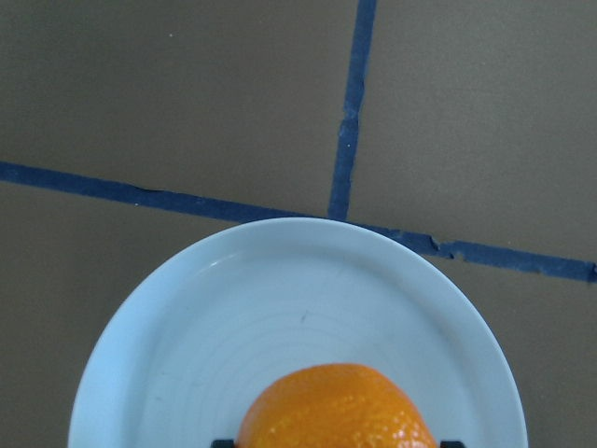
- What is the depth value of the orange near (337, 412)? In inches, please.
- Approximately 5.5 in
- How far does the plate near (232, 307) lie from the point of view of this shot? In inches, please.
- Approximately 8.4 in
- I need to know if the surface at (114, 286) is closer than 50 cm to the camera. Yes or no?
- Yes
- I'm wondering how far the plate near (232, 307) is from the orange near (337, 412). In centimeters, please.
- Approximately 8.9 cm
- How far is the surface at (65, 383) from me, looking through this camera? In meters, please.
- Approximately 0.213 m
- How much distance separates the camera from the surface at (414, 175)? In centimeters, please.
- Approximately 22.9 cm
